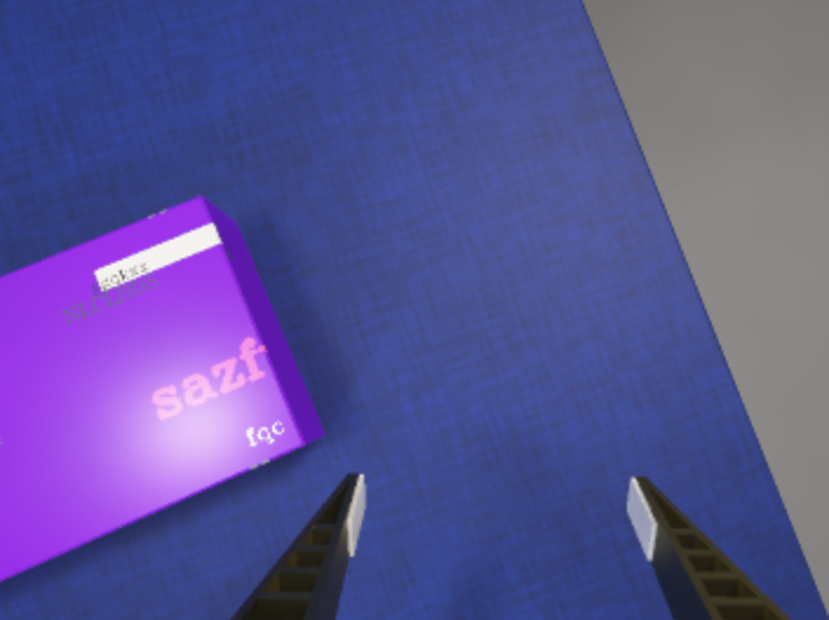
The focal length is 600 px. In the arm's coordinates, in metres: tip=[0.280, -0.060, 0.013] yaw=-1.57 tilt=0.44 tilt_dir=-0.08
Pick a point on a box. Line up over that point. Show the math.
Box: pixel (36, 419)
Spot straight below the gripper: (473, 450)
Error right in the picture ≈ -0.137 m
Error up in the picture ≈ 0.013 m
Picture right, in the arm's axes = (cos(yaw), sin(yaw)) = (cos(-1.57), sin(-1.57)) = (0.001, -1.000)
Picture up, in the arm's axes = (-sin(yaw), cos(yaw)) = (1.000, 0.001)
Move = error right * picture right + error up * picture up = -0.137 * (0.001, -1.000) + 0.013 * (1.000, 0.001) = (0.013, 0.137) m
Target = tip + move = (0.280, -0.060) + (0.013, 0.137) = (0.293, 0.077) m
Distance to move = sqrt(0.013^2 + 0.137^2) = 0.138 m
Lined up before moving (within 0.02 m)? 0.138 >= 0.02, so no
